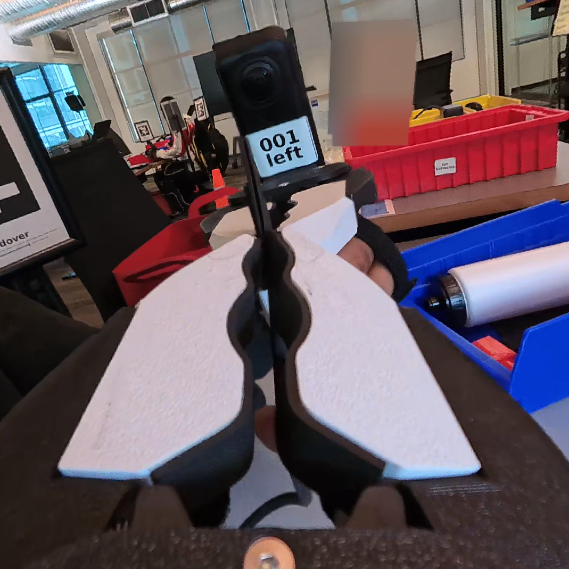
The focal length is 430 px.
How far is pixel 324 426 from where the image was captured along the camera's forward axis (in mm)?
71

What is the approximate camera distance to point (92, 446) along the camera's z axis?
0.067m

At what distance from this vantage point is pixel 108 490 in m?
0.062

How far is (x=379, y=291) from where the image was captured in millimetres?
101

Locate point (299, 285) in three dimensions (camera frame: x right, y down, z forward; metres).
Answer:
(0.003, 0.000, 0.102)

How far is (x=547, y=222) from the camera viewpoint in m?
0.579

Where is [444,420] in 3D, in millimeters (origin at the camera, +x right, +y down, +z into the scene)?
(26, 22, 72)

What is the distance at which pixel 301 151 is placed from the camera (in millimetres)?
265

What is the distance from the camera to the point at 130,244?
1.149 metres

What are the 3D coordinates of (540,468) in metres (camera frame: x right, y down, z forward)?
(0.038, 0.027, 0.066)

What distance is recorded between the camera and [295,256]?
0.113 m

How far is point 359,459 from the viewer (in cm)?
6.7
